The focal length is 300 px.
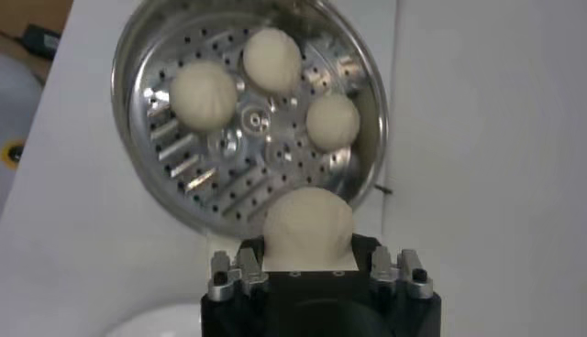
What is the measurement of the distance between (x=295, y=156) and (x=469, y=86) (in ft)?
1.09

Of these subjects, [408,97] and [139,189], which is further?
[408,97]

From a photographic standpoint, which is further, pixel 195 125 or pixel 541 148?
pixel 541 148

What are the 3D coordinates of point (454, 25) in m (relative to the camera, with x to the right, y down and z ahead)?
(0.293, -0.275, 0.552)

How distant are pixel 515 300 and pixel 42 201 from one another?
2.054 feet

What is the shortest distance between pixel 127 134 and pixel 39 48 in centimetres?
111.7

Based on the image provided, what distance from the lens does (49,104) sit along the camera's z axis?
428 millimetres

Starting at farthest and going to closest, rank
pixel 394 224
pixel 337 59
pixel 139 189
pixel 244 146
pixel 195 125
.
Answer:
1. pixel 394 224
2. pixel 139 189
3. pixel 337 59
4. pixel 244 146
5. pixel 195 125

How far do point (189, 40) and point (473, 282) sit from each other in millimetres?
493

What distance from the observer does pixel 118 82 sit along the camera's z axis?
271 millimetres

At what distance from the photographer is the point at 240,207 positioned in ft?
1.18

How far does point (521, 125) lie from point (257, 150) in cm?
36.2

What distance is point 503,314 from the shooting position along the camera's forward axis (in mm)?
374

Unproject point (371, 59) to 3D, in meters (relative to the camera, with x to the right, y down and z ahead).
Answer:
(0.096, -0.144, 0.380)

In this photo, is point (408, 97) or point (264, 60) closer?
point (264, 60)

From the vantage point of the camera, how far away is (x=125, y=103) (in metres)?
0.28

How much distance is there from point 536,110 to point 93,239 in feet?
2.07

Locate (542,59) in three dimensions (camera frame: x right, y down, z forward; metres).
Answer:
(0.332, -0.155, 0.403)

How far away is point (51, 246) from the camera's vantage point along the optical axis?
403 mm

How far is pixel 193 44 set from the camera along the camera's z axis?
36.5cm

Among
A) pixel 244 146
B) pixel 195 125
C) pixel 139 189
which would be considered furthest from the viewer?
pixel 139 189

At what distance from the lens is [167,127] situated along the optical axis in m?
0.34

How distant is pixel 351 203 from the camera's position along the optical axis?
33.3 cm
